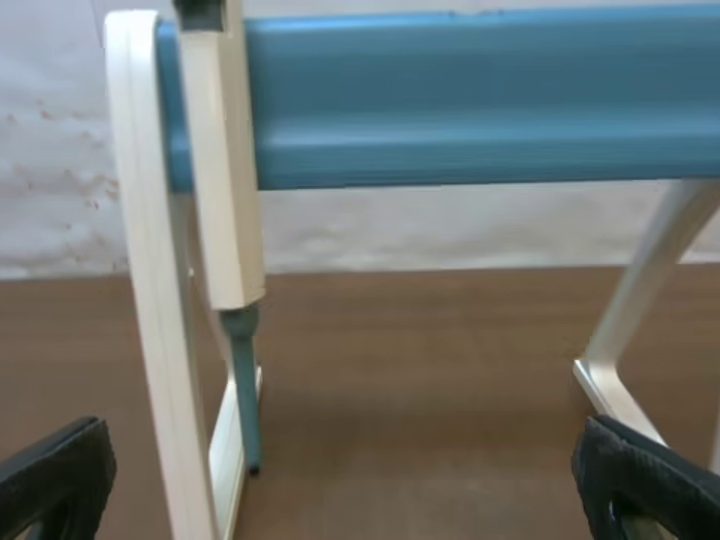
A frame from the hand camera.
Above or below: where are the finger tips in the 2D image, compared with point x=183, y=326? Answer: In the 2D image, the finger tips are below point x=183, y=326.
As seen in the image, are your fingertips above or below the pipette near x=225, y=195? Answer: In the image, the fingertips are below the pipette near x=225, y=195.
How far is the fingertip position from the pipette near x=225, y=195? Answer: Looks like 0.120m.
